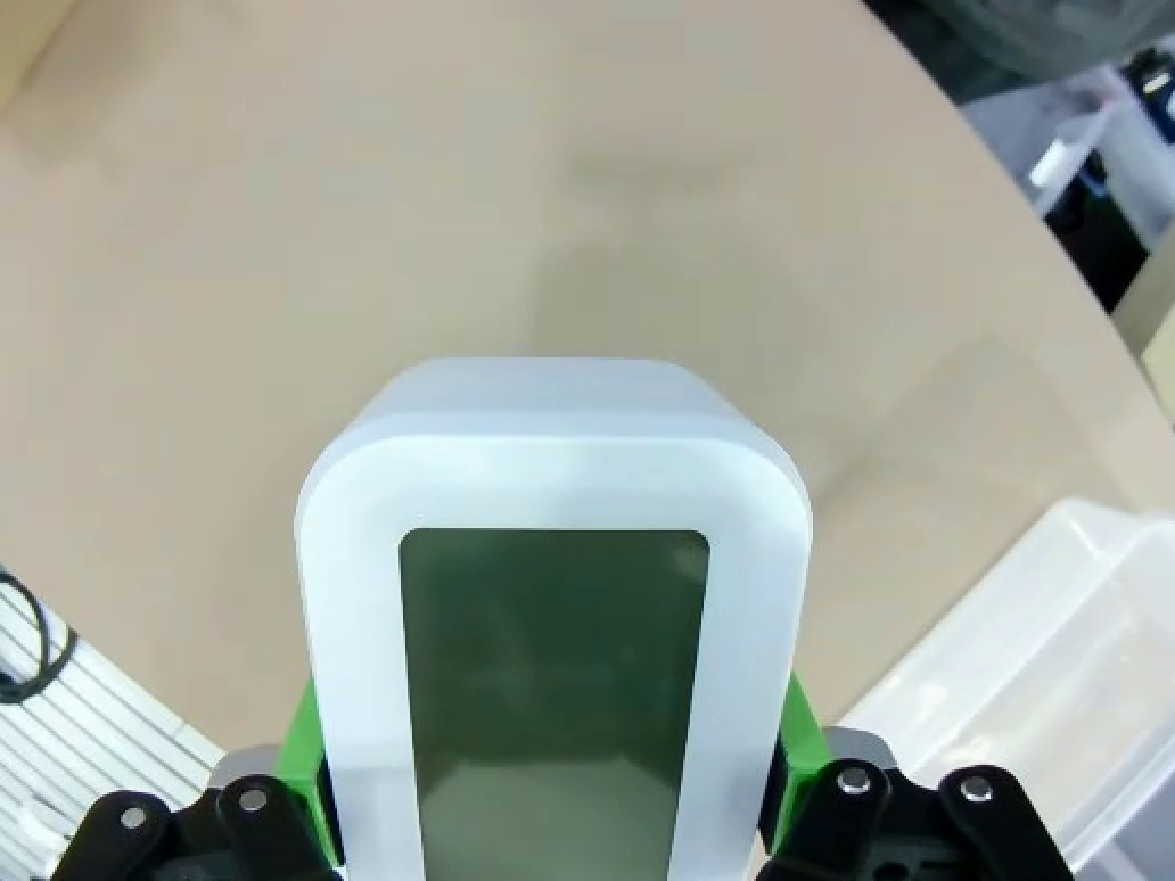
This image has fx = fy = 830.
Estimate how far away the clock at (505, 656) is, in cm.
10.9
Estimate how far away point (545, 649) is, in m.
0.10
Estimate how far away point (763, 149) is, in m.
0.41
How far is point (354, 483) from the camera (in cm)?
9.6
